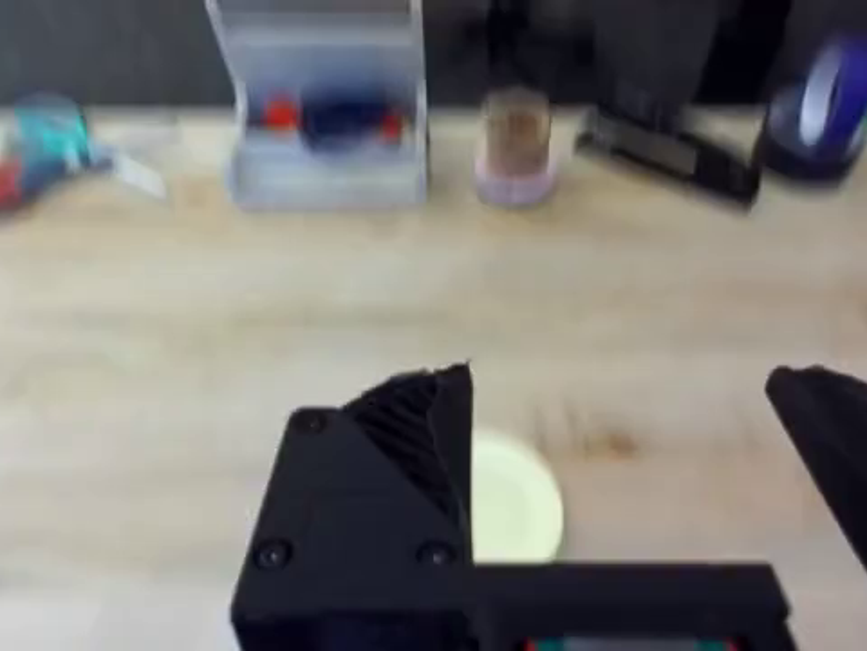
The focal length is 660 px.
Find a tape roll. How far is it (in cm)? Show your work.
Location: (815, 165)
Opposite edges: (766, 119), (852, 169)
Apparent size = sqrt((852 - 766)^2 + (169 - 119)^2) = 99 px
True size ≈ 9.2 cm
Distance = focal length * true size / apparent size = 660 * 9.2 / 99 = 61.3 cm
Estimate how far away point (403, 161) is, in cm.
60.4
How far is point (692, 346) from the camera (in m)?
0.526
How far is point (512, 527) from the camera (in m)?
0.437
